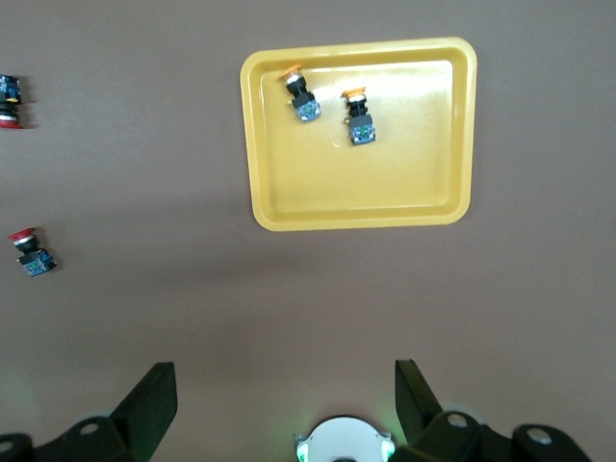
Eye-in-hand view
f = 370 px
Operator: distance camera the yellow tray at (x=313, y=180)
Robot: 59.1 centimeters.
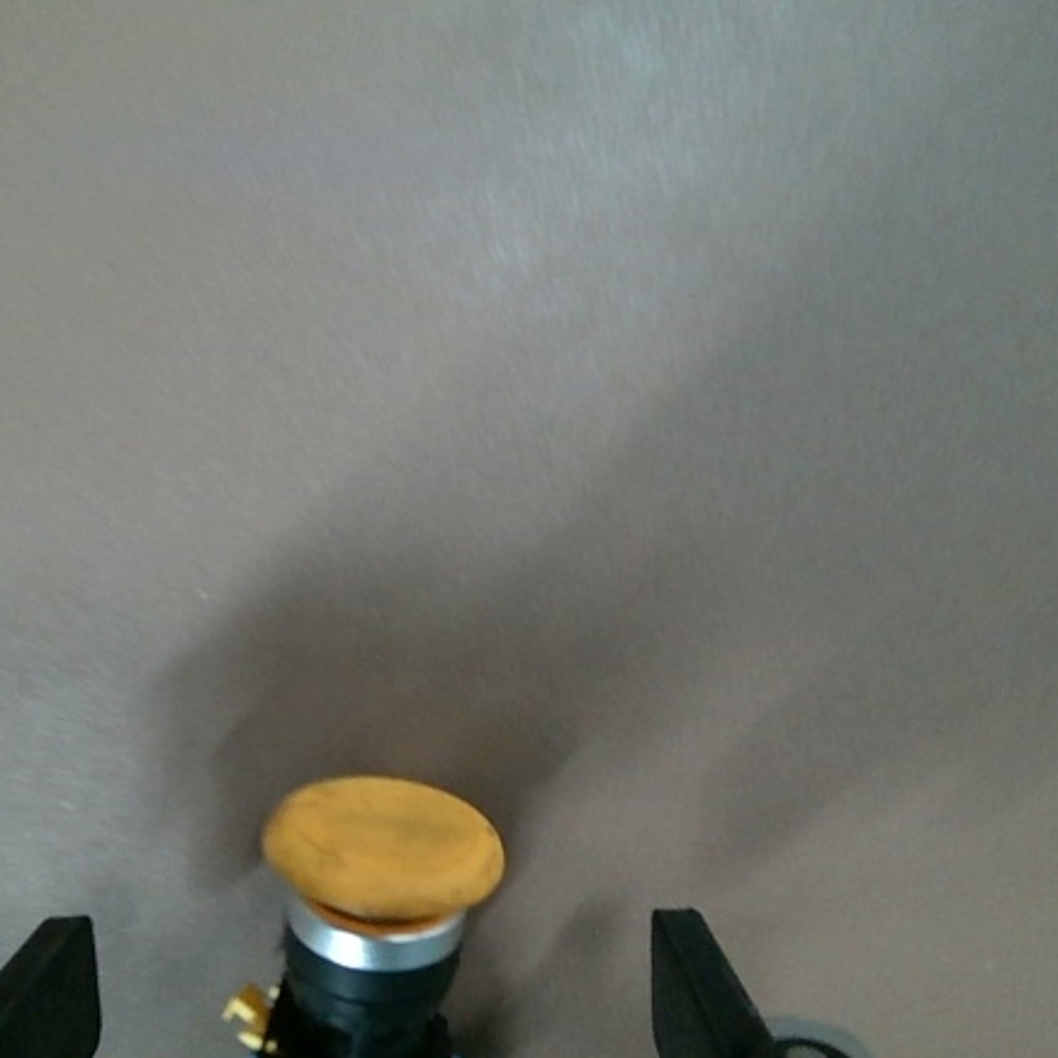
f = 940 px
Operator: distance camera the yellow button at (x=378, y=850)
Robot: 14.5 centimeters.
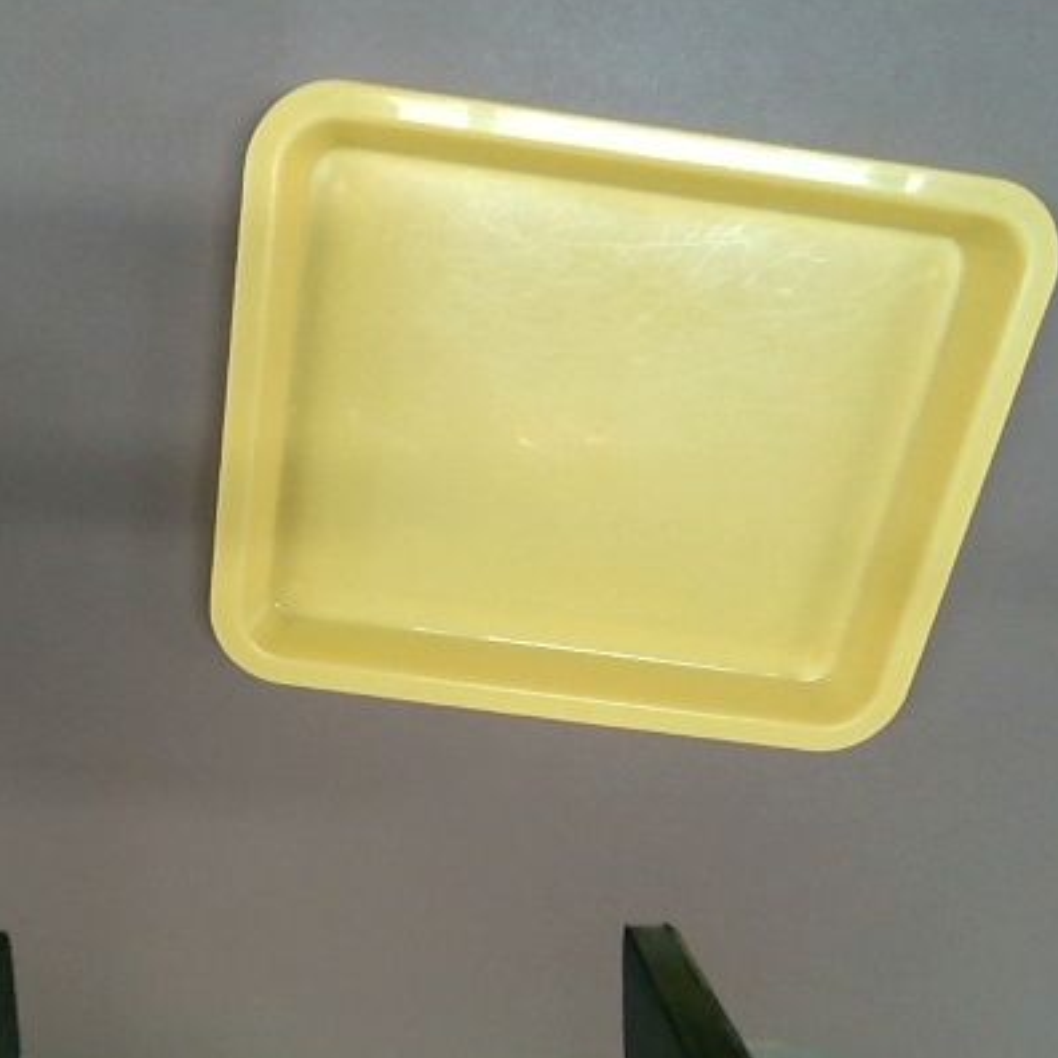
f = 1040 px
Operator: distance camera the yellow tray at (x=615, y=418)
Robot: 46.8 centimeters.
